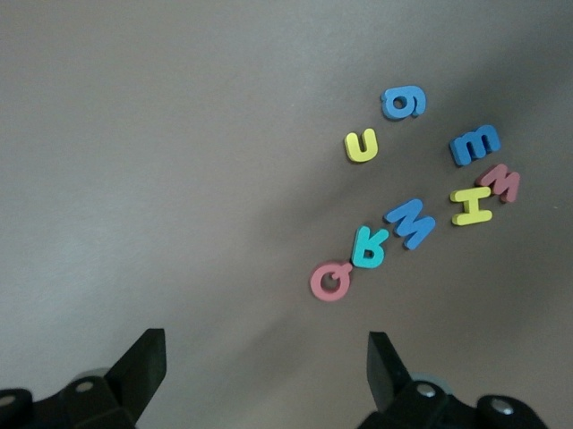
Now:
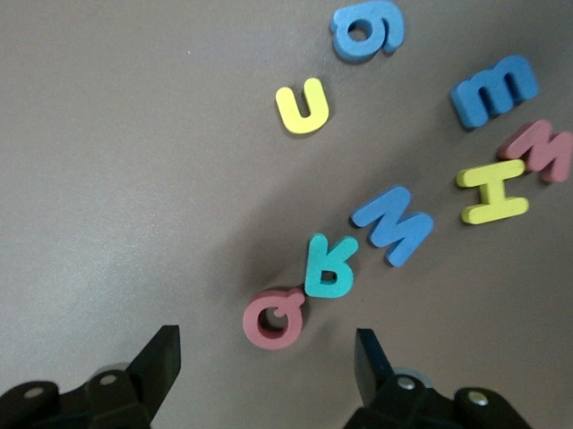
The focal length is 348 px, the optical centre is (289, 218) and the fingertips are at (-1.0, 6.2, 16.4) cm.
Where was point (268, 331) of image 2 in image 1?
[326, 289]
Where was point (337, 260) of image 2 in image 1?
[374, 243]
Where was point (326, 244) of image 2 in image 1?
[368, 232]
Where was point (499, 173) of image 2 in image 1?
[475, 194]
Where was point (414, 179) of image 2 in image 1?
[424, 194]
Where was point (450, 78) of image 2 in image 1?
[450, 134]
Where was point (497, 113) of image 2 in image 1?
[476, 157]
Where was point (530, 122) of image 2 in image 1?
[495, 165]
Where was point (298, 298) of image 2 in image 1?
[348, 266]
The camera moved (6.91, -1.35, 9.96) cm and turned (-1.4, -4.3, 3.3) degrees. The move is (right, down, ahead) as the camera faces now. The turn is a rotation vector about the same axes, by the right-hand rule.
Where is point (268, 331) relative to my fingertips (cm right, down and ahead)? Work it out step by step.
Same point in image 1: (326, 289)
Lens distortion: small
Without the rotation = (326, 289) rotated by (1.4, 4.3, -3.3) degrees = (356, 278)
Shift in x = 356 - 268 = 88 px
Pixels from centre = 356 - 289 = 67 px
Depth = (focal length × move right - pixels from centre × move ahead) / shift = (348 × 6.91 - 67 × 9.96) / 88 = (2404.68 - 667.32) / 88 = 1737.36 / 88 = 19.7 cm
Right of the camera = (x - centre x) × depth / focal length = (268 - 289) × 19.7 / 348 = -1.2 cm
Down from the camera = (y - centre y) × depth / focal length = (331 - 218) × 19.7 / 348 = 6.4 cm
From the fingertips = (right, down, depth) - fingertips = (-1.2, 6.4, 19.7) - (-1.0, 6.2, 16.4) = (-0.2, 0.2, 3.3) cm
Would closing now pinch that exact spot? no
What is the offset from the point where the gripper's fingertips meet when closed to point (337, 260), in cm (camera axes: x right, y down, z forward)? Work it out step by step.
Same point in image 1: (374, 243)
Lens distortion: small
Without the rotation = (374, 243) rotated by (1.4, 4.3, -3.3) degrees = (403, 229)
Shift in x = 403 - 337 = 66 px
Pixels from centre = 403 - 289 = 114 px
Depth = (focal length × move right - pixels from centre × move ahead) / shift = (348 × 6.91 - 114 × 9.96) / 66 = (2404.68 - 1135.44) / 66 = 1269.24 / 66 = 19.2 cm
Right of the camera = (x - centre x) × depth / focal length = (337 - 289) × 19.2 / 348 = 2.6 cm
Down from the camera = (y - centre y) × depth / focal length = (260 - 218) × 19.2 / 348 = 2.3 cm
From the fingertips = (right, down, depth) - fingertips = (2.6, 2.3, 19.2) - (-1.0, 6.2, 16.4) = (3.6, -3.9, 2.8) cm
Would closing now pinch that exact spot? no
